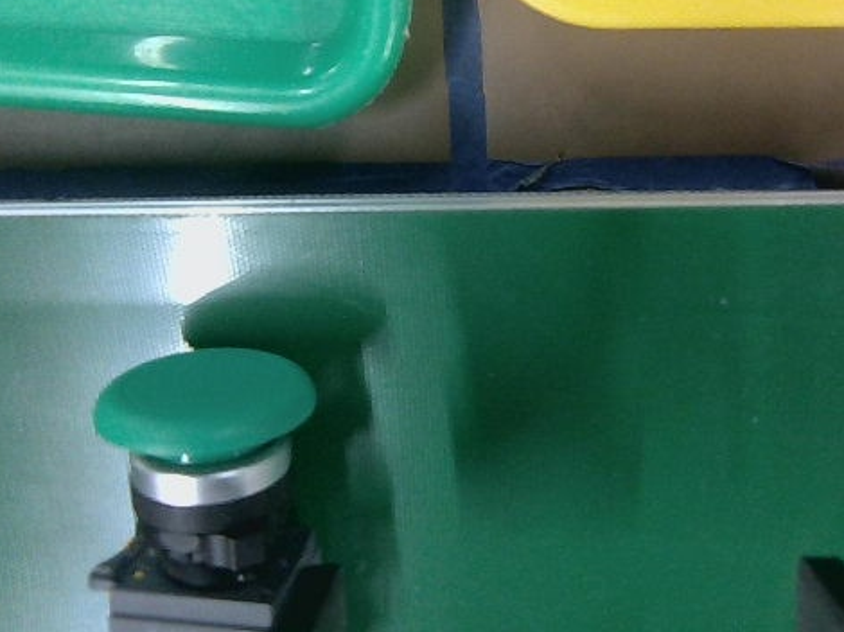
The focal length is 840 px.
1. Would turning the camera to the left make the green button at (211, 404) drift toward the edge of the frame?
no
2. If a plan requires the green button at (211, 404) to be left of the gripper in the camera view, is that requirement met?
yes
